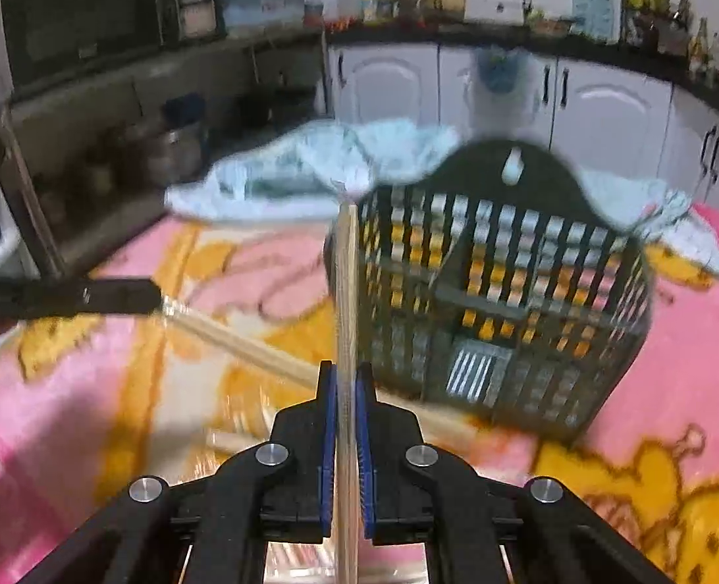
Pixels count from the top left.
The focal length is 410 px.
Operator: Along the viewing direction, how far away is the dark countertop at pixel [480, 31]?
Robot: about 112.1 centimeters
Operator: How far away does the surface at [162, 396] sit from the point where this was shot?
Robot: about 27.4 centimeters
Operator: Estimate the camera's range to the surface at [428, 521].
Robot: about 6.7 centimeters
